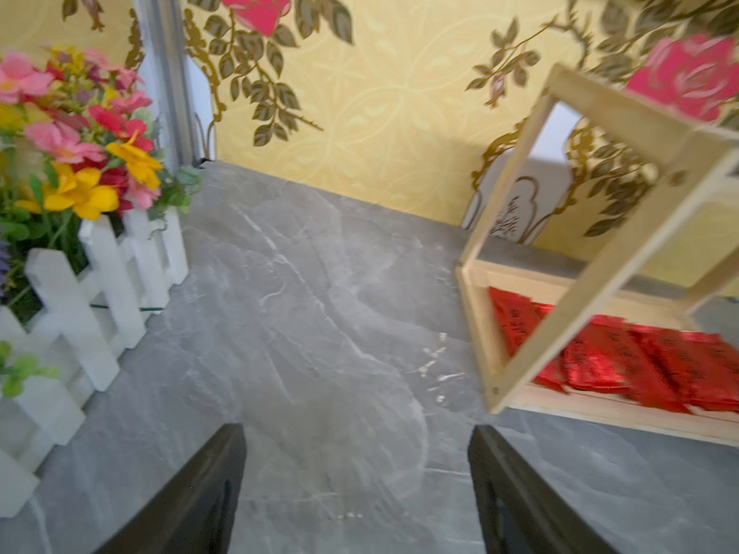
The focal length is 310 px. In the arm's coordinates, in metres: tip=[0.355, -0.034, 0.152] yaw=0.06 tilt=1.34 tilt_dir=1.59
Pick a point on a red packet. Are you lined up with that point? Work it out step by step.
Red packet: pixel (516, 312)
Where the gripper would land if lowered vertically: (306, 553)
Offset right in the image ≈ 0.186 m
Offset up in the image ≈ 0.169 m
Image right, in the arm's axes = (cos(yaw), sin(yaw)) = (cos(0.06), sin(0.06)) = (0.998, 0.060)
Image up, in the arm's axes = (-sin(yaw), cos(yaw)) = (-0.060, 0.998)
Move = offset right × image right + offset up × image up = 0.186 × (0.998, 0.060) + 0.169 × (-0.060, 0.998) = (0.175, 0.180) m
Target = tip + move = (0.355, -0.034) + (0.175, 0.180) = (0.530, 0.146) m
Length of the move = √(0.175² + 0.180²) = 0.251 m
Lined up (within 0.02 m)? 0.251 ≥ 0.02, so no
